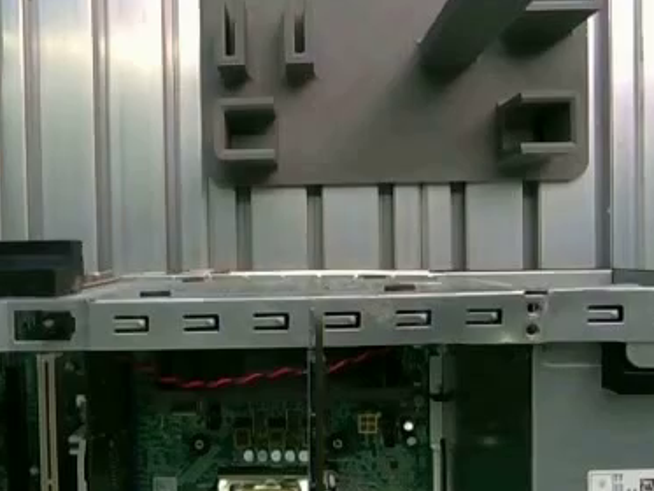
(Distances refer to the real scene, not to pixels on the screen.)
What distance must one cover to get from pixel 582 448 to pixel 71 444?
216 mm

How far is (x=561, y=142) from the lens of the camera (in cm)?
35.9

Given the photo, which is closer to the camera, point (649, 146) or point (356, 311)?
point (356, 311)

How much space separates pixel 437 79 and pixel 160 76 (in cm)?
15.2

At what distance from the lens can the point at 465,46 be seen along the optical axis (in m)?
0.349

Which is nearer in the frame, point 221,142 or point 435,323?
point 435,323

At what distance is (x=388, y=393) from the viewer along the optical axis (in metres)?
0.372

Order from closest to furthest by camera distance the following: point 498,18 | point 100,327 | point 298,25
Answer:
1. point 100,327
2. point 498,18
3. point 298,25

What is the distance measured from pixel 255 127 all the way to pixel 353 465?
0.188m

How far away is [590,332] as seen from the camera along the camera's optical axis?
0.222 m

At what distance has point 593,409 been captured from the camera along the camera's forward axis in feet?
0.770

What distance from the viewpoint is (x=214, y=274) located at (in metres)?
0.376

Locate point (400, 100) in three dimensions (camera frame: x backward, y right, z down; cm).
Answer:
(-38.6, 3.9, -7.8)

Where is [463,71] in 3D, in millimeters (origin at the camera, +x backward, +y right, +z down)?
(-388, 73, -94)

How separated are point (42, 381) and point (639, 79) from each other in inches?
14.15

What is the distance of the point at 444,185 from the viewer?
15.39 inches

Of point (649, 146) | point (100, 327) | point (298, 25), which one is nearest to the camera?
point (100, 327)

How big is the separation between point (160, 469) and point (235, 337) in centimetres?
19.0

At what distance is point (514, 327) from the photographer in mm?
221

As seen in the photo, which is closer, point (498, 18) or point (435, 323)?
point (435, 323)

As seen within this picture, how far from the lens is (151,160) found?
0.382 m

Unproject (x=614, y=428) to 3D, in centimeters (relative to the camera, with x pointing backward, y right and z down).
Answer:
(-23.5, 9.5, 6.1)

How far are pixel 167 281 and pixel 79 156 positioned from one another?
0.114m
